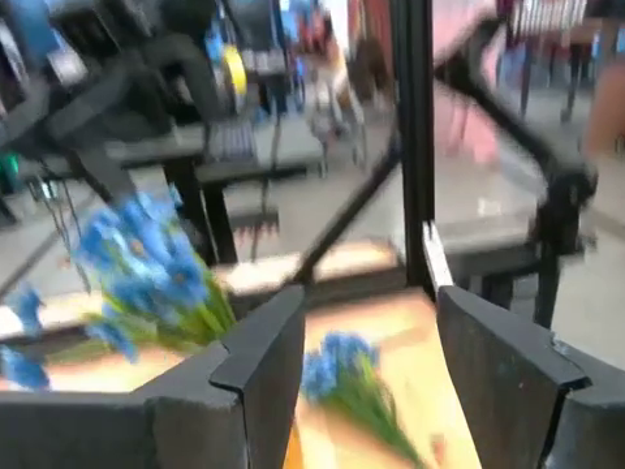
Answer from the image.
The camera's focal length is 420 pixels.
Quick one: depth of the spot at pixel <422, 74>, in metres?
0.503m
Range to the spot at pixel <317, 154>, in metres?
1.179m
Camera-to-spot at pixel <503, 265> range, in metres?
0.648m
